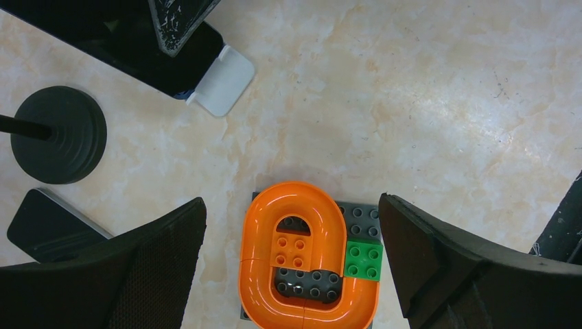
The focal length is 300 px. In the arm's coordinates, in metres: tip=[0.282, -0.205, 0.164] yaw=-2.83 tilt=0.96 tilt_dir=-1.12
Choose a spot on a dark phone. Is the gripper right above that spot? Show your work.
Dark phone: at (51, 231)
Spot straight below the gripper: (321, 197)
Gap right in the image ≈ -0.305 m
Gap up in the image ≈ -0.043 m
Image right, in the arm's axes = (cos(yaw), sin(yaw)) = (cos(-2.83), sin(-2.83)) = (-0.952, -0.307)
Image up, in the arm's axes = (-sin(yaw), cos(yaw)) = (0.307, -0.952)
Move = gap right × image right + gap up × image up = -0.305 × (-0.952, -0.307) + (-0.043) × (0.307, -0.952) = (0.277, 0.135) m
Goal = tip + move = (0.282, -0.205) + (0.277, 0.135) = (0.559, -0.070) m
Length of the move = √(0.277² + 0.135²) = 0.308 m
Lined up (within 0.02 m)? 0.308 ≥ 0.02, so no
